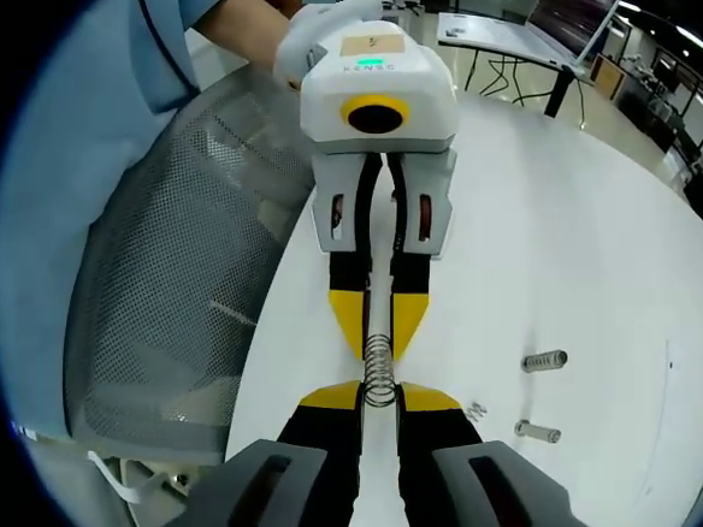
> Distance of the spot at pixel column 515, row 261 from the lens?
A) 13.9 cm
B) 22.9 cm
B)
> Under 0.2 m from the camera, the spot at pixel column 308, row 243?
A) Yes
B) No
B)
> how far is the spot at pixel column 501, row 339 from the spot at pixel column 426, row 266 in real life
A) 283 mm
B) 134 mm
B)
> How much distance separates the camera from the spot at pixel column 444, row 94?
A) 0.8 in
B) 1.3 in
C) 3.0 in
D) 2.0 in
C)
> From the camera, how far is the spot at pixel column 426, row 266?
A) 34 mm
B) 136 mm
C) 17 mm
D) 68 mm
B)
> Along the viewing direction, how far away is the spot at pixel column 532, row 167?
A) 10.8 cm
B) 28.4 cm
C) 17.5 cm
B)
